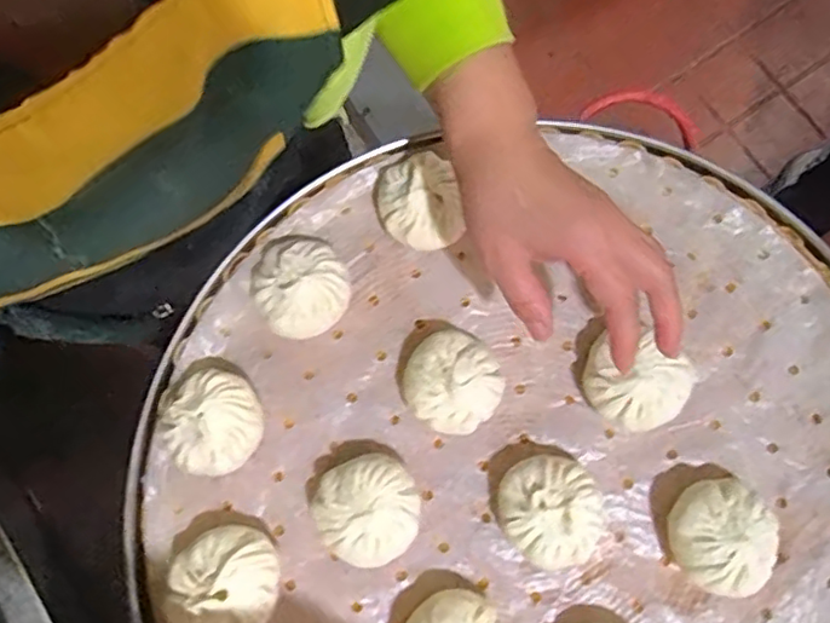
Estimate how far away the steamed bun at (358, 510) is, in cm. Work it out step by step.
Edge pixels: (365, 453), (365, 569)
Real span ≈ 7.5 cm
Span in pixels = 569 - 453 = 116 px
Focal length ≈ 670 px
Distance = focal length · real span / span in pixels = 670 · 7.5 / 116 = 43.3 cm
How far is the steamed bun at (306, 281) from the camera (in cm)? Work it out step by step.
Edge pixels: (300, 235), (300, 340)
Real span ≈ 7.2 cm
Span in pixels = 340 - 235 = 105 px
Distance = focal length · real span / span in pixels = 670 · 7.2 / 105 = 45.9 cm
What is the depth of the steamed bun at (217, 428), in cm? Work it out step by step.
Edge pixels: (210, 366), (210, 477)
Real span ≈ 7.4 cm
Span in pixels = 477 - 366 = 111 px
Distance = focal length · real span / span in pixels = 670 · 7.4 / 111 = 44.7 cm
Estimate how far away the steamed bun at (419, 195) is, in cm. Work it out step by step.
Edge pixels: (421, 150), (421, 251)
Real span ≈ 7.2 cm
Span in pixels = 251 - 150 = 101 px
Distance = focal length · real span / span in pixels = 670 · 7.2 / 101 = 47.8 cm
